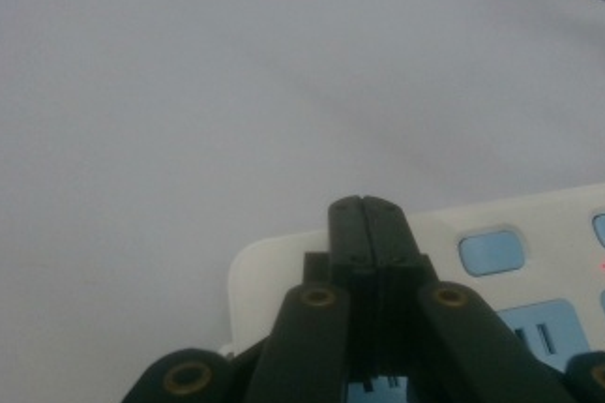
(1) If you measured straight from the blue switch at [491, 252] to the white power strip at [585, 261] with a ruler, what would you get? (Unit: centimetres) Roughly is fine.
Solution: 3
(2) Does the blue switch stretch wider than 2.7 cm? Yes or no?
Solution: no
